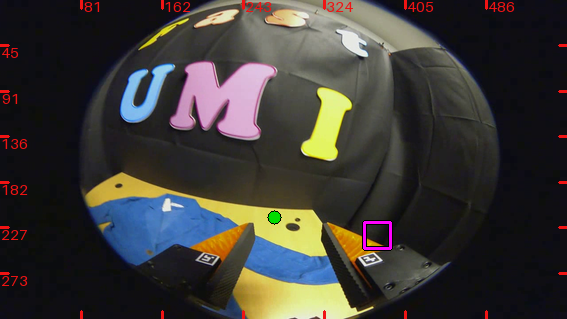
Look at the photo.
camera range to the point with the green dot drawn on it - 54 cm
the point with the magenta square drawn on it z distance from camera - 63 cm
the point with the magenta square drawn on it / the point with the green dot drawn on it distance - 68 cm
